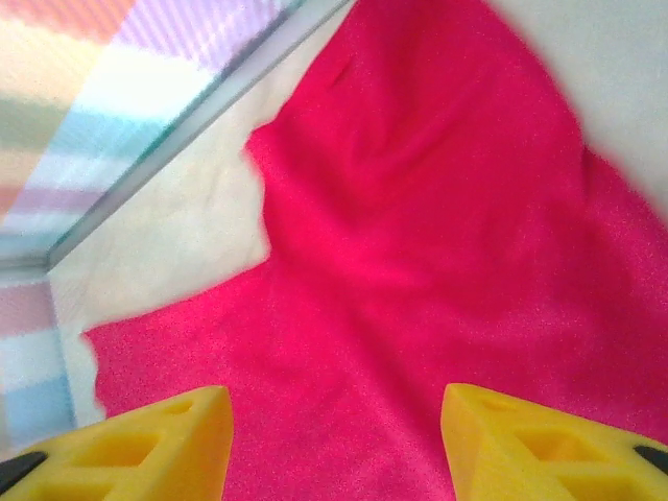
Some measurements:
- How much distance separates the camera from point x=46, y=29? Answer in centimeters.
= 25
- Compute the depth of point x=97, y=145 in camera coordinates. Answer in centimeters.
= 40
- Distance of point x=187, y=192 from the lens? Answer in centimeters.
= 37
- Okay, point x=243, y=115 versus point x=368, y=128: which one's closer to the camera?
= point x=368, y=128
